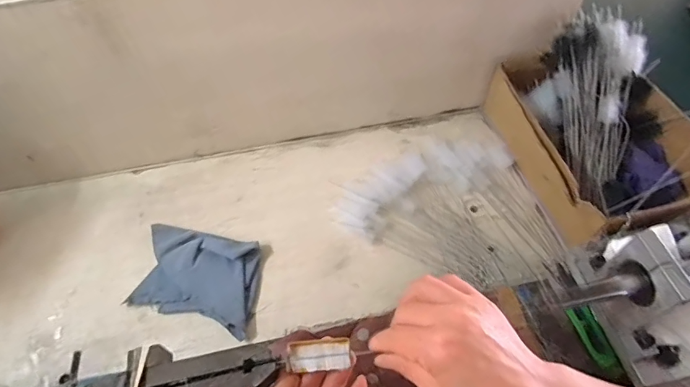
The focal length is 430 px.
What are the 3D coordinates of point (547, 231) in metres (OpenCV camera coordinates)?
(0.267, 0.050, 0.563)

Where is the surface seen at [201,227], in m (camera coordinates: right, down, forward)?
(-0.197, 0.047, 0.587)

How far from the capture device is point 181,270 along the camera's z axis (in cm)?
52.9

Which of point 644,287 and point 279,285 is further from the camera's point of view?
point 279,285

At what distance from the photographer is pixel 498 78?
61.7cm

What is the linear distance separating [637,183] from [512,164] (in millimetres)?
154

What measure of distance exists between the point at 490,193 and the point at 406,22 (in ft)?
0.875

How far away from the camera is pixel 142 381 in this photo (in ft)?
1.046

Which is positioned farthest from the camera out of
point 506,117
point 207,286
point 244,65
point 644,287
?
point 506,117

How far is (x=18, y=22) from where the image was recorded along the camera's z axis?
1.490 ft

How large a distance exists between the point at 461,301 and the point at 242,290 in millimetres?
305

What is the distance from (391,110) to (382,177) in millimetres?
139

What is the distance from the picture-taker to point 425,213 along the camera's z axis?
1.914ft

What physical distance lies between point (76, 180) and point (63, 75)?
0.184 meters

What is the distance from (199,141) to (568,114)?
0.520m

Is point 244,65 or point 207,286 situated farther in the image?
point 244,65

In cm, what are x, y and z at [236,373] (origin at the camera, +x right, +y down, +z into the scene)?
(-8.1, 13.5, 32.0)

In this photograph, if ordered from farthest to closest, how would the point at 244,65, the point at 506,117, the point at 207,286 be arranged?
the point at 506,117 → the point at 244,65 → the point at 207,286

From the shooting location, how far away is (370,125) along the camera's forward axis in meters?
0.682

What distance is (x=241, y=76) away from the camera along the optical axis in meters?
0.578

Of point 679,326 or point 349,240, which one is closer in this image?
point 679,326

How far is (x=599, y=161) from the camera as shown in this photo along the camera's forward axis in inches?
21.73

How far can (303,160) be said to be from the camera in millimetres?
640
